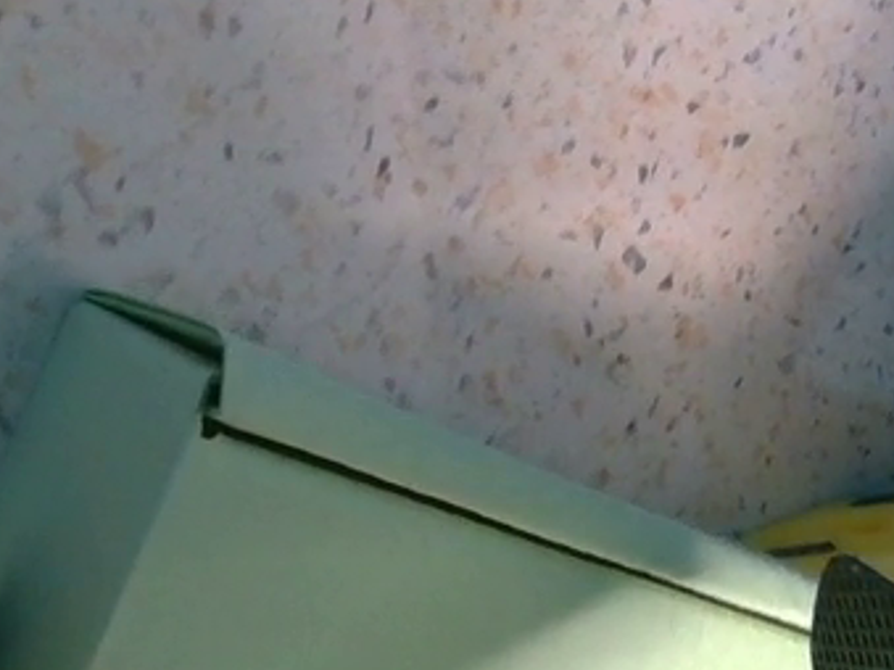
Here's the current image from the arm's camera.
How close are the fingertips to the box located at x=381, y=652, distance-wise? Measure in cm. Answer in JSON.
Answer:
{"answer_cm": 0.4}
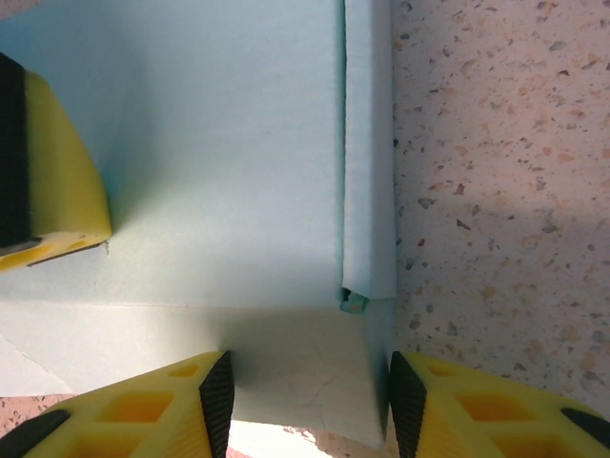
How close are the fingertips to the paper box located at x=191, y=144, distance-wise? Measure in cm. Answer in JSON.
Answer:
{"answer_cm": 6.5}
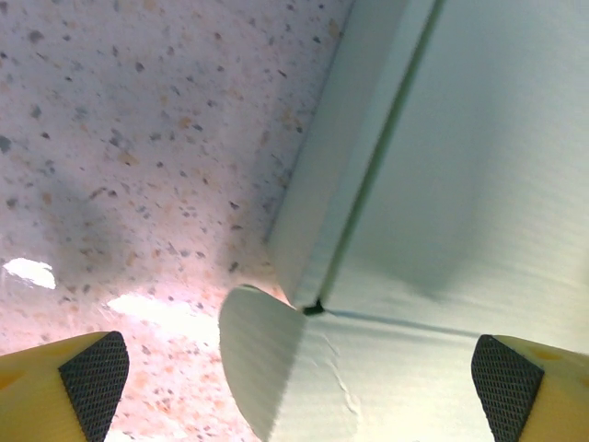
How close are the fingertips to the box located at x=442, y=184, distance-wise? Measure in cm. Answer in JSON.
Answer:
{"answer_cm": 5.8}
